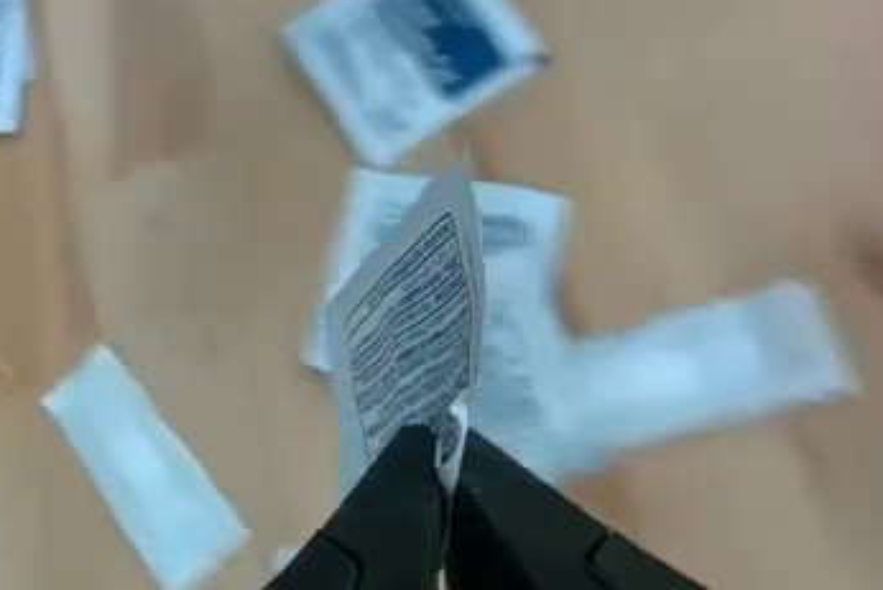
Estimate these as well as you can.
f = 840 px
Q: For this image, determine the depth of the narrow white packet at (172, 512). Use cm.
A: Approximately 19.0 centimeters.
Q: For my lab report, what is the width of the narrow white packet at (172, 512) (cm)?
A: Approximately 2.2 centimeters.
